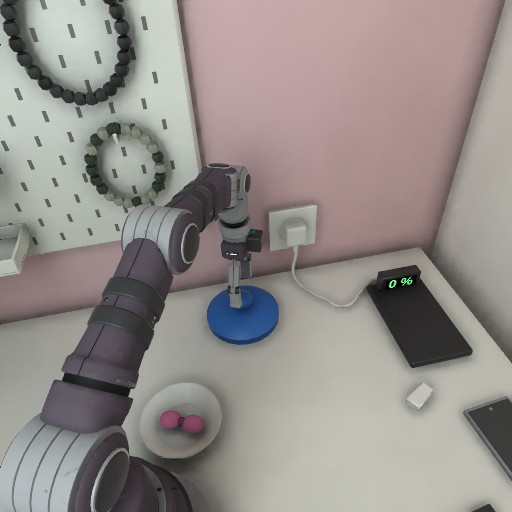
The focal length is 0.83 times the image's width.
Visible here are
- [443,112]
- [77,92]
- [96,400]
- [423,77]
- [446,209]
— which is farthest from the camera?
[446,209]

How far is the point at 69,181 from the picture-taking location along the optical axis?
0.588 m

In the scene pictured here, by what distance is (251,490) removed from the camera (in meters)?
0.520

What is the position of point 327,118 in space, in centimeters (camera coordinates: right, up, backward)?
(10.5, 20.2, -63.1)

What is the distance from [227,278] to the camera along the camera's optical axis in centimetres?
79.6

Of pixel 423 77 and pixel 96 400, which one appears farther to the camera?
pixel 423 77

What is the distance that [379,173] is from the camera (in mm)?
715

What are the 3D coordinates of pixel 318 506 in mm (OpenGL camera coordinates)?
(73, -294, -503)

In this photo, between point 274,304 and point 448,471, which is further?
point 274,304

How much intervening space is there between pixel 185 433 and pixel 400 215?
521 mm

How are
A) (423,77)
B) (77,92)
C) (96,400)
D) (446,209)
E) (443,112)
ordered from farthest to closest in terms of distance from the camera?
(446,209) > (443,112) > (423,77) > (77,92) > (96,400)

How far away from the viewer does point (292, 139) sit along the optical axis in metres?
0.641

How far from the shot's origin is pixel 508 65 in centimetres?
58.3

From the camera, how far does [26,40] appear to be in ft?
1.550

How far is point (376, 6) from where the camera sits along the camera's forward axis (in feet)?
1.792

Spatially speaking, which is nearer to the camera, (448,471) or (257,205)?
(448,471)

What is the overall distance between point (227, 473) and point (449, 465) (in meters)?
0.275

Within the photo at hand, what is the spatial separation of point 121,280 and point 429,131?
559 millimetres

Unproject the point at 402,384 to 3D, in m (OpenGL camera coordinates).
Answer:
(0.211, -0.185, -0.617)

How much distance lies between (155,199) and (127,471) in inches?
16.06

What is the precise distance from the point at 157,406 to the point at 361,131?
0.501m

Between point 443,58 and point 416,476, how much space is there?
0.561 meters

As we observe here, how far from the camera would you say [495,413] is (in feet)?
1.866
